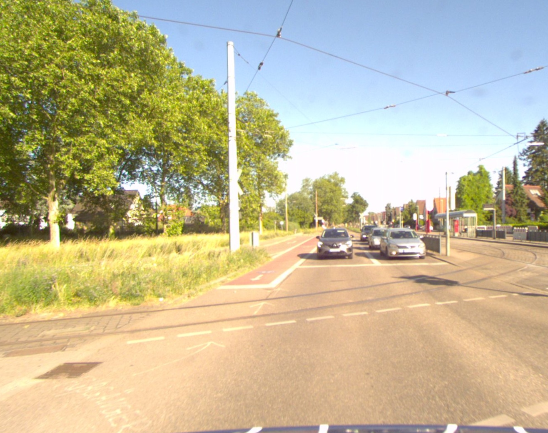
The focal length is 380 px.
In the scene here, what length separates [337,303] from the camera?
806 centimetres

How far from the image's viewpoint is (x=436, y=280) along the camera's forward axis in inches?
423

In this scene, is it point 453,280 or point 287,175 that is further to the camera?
point 287,175

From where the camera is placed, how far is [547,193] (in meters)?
71.2

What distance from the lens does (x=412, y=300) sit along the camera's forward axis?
8027 millimetres

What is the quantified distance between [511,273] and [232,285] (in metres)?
9.12

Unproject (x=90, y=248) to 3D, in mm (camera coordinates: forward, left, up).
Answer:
(21887, 9647, -1798)

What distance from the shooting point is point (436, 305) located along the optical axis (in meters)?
7.37

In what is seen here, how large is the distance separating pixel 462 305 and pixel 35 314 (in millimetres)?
8608

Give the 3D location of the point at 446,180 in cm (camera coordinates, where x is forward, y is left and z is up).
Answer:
(1714, -825, 174)

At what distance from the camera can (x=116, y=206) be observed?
4231 centimetres

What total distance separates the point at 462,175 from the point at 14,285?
75.6 metres

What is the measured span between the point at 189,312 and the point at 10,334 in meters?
2.97

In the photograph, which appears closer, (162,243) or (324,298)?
(324,298)

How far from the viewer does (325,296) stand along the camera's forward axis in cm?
925

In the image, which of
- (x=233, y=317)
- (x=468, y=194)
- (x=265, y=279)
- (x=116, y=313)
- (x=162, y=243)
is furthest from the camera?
(x=468, y=194)

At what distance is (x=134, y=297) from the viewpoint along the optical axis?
8.56 meters

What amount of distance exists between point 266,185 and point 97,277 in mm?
33555

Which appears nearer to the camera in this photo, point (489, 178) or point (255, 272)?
point (255, 272)

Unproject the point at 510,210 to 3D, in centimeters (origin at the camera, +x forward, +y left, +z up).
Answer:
(6692, -4523, 123)

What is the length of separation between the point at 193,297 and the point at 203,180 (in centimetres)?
4016

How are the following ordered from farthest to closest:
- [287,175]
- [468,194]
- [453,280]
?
[468,194]
[287,175]
[453,280]

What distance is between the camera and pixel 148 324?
24.0ft
